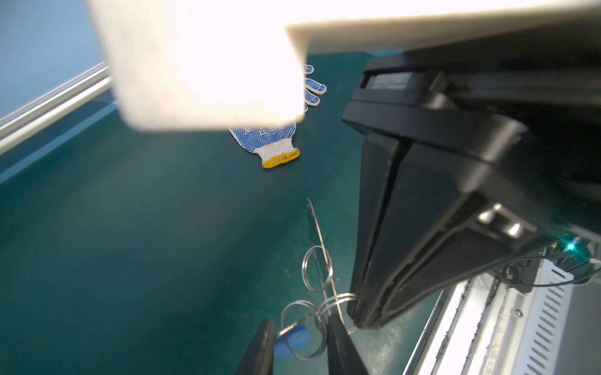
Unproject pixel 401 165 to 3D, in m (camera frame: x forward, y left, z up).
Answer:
(0.068, -0.034, 0.013)

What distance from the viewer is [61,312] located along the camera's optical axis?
0.301 meters

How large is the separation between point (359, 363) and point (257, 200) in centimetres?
32.2

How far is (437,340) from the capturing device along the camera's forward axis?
281mm

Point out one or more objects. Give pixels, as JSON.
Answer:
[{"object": "keyring", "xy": [304, 270]}, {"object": "keys", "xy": [291, 339]}]

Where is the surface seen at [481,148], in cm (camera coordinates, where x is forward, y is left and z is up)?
(4.8, -4.3, 1.3)

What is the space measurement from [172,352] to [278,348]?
0.148 metres

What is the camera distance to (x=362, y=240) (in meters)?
0.089

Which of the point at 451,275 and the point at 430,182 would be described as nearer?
the point at 430,182

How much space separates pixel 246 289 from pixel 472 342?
12.43 inches

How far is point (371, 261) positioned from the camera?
0.084 meters

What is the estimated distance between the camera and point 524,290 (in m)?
0.299

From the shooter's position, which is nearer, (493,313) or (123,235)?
(493,313)

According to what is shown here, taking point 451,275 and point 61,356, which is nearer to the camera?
point 451,275

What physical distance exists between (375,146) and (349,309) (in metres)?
0.071

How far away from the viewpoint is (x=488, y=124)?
48 mm

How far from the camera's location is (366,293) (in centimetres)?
8.9

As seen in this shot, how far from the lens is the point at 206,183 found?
0.386m
